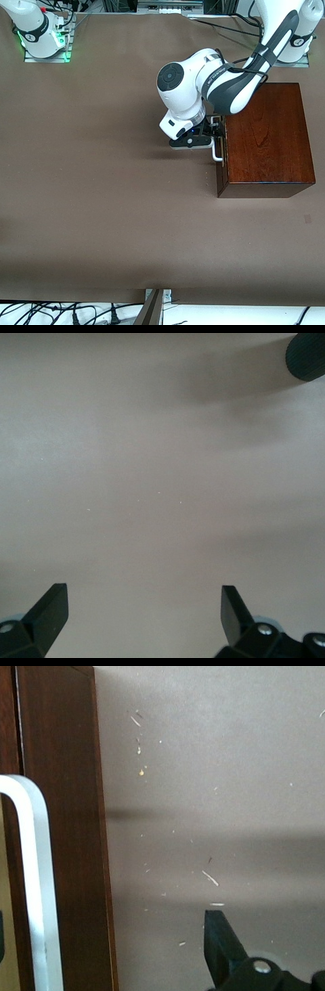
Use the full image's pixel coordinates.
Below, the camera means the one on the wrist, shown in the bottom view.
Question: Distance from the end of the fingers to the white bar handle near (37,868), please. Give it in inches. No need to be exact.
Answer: 2

